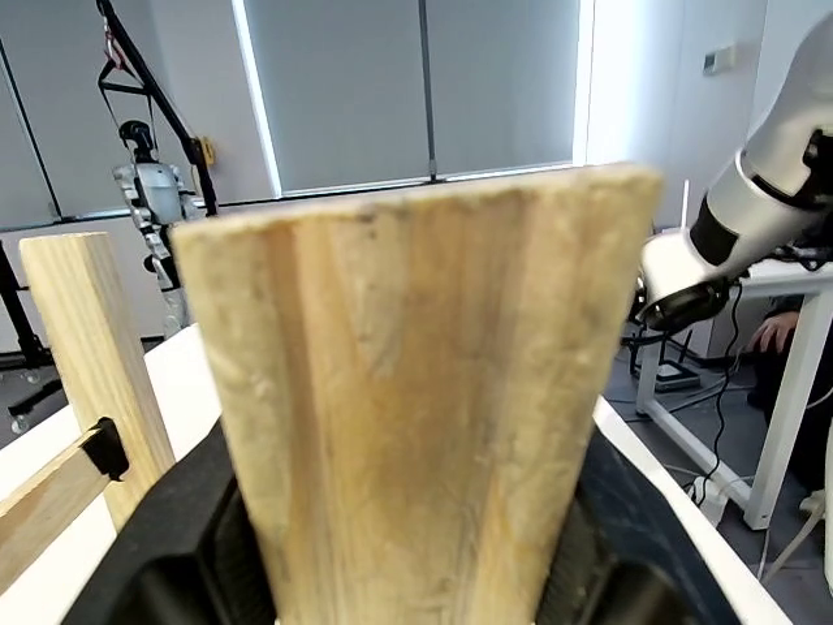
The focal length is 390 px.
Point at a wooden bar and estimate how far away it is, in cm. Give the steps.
Pixel: (70, 267)
Opposite edges: (63, 386), (143, 362)
Span in the image = sqrt((143 - 63)**2 + (386 - 362)**2) = 84 px
Physical span ~ 4.3 cm
Distance from the camera = focal length * physical span / span in the image = 390 * 4.3 / 84 = 20.0 cm
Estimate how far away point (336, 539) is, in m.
0.064
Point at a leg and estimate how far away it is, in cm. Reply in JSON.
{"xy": [816, 313], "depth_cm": 83.4}
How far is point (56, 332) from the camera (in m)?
0.200
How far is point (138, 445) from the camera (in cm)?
21.4
